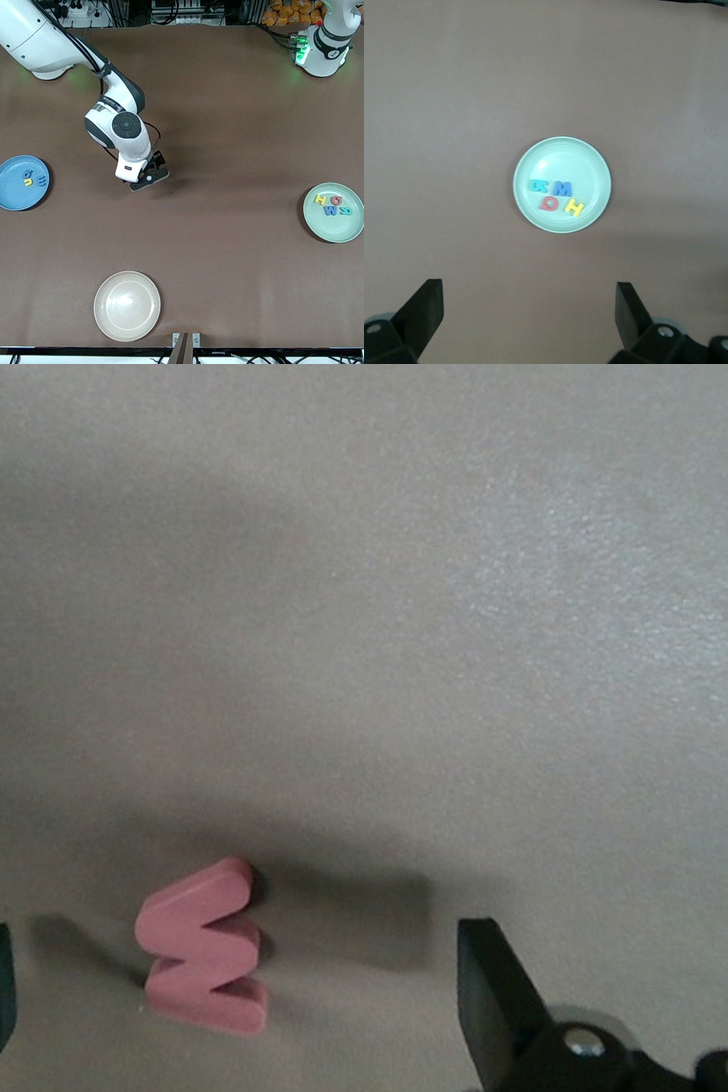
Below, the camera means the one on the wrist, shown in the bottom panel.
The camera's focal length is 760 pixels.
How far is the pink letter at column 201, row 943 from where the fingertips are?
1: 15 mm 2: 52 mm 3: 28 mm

1

